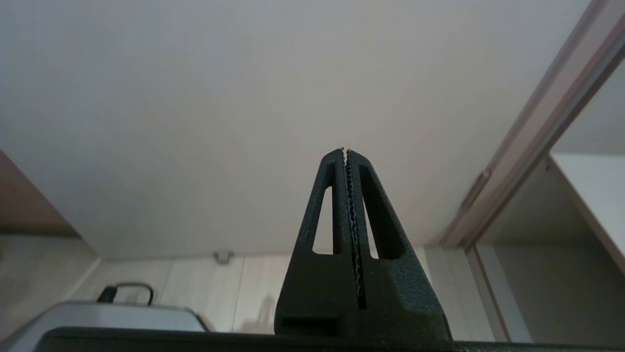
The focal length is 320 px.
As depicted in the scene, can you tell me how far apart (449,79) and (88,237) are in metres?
0.874

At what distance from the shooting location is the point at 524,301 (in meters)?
0.746

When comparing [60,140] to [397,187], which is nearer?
[60,140]

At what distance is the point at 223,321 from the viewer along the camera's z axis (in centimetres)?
74.3

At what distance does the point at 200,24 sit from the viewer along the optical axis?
403 millimetres

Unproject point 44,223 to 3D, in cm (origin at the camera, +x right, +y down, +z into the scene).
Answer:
(-75.0, 13.3, 87.5)

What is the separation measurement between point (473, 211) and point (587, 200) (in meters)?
0.235

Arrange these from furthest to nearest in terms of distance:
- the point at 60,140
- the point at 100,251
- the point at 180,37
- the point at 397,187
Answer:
the point at 100,251, the point at 397,187, the point at 60,140, the point at 180,37

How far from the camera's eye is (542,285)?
2.518ft

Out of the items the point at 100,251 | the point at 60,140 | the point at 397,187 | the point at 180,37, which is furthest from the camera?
the point at 100,251

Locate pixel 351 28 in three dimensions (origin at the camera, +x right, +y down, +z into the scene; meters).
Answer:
(0.050, -0.194, 0.414)

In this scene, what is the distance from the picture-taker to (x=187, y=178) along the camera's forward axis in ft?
2.012

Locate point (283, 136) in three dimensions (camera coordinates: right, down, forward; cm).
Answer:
(-5.1, -6.9, 54.6)

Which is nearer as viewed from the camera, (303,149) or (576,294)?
(303,149)

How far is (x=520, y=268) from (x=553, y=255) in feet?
0.326

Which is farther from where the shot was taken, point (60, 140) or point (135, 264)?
point (135, 264)

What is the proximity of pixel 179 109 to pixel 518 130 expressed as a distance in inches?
22.60

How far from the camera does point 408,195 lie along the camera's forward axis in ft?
2.281

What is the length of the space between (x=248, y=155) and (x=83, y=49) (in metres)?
0.278

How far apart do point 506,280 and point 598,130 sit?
1.401 ft

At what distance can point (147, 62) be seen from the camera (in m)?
0.438

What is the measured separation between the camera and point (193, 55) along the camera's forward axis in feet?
1.423

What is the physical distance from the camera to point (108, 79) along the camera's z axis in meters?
0.454
